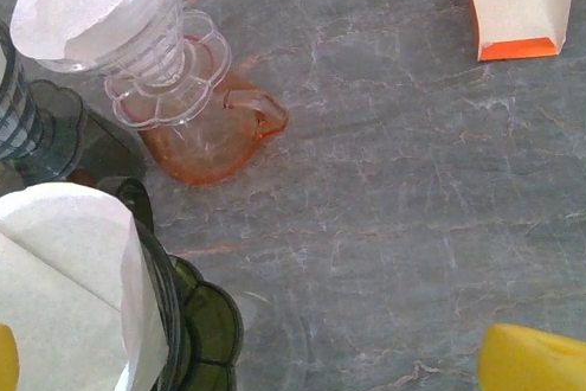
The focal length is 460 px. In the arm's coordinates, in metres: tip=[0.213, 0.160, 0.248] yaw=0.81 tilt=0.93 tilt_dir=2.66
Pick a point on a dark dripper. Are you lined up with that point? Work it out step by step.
Dark dripper: pixel (206, 337)
Going straight down, the gripper lands at: (375, 370)
Error right in the image ≈ -0.066 m
Error up in the image ≈ 0.013 m
Image right, in the arm's axes = (cos(yaw), sin(yaw)) = (cos(0.81), sin(0.81)) = (0.689, 0.724)
Image up, in the arm's axes = (-sin(yaw), cos(yaw)) = (-0.724, 0.689)
Move = error right * image right + error up * image up = -0.066 * (0.689, 0.724) + 0.013 * (-0.724, 0.689) = (-0.055, -0.039) m
New position = tip + move = (0.213, 0.160) + (-0.055, -0.039) = (0.158, 0.121) m
Distance to move = sqrt((-0.055)^2 + (-0.039)^2) = 0.067 m
Lined up (within 0.02 m)? 0.067 >= 0.02, so no
